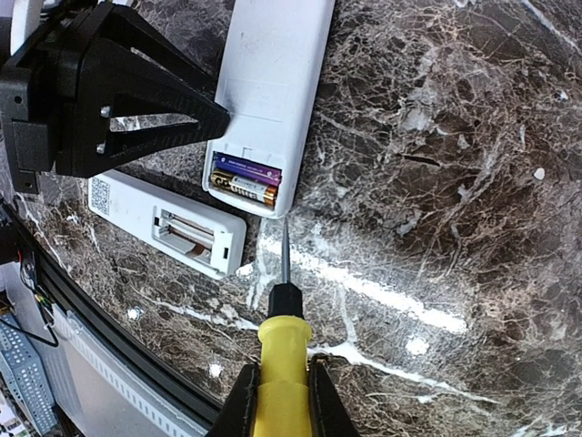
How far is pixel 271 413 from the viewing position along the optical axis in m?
0.066

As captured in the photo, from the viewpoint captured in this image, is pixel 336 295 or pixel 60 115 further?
pixel 336 295

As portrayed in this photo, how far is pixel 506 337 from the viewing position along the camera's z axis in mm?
127

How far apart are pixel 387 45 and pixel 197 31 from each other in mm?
123

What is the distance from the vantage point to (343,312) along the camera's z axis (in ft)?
0.549

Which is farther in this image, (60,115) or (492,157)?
(492,157)

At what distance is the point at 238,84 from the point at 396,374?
18.4 cm

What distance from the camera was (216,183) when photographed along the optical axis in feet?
0.550

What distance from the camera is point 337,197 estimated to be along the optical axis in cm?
15.7

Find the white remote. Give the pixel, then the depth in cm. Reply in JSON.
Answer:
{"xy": [272, 72], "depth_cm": 14.0}

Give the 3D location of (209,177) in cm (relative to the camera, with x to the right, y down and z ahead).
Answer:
(-4.0, -2.3, 16.9)

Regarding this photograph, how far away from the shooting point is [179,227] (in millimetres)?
193

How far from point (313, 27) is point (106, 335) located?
352mm

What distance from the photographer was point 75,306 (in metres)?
0.331

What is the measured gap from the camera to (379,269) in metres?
0.154

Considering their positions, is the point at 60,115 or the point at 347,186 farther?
the point at 347,186

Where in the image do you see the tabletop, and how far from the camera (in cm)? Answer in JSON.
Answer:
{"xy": [437, 137], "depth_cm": 12.9}

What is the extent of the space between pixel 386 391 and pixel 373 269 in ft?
0.268

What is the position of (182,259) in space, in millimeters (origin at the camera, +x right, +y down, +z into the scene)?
(-62, 25, 185)
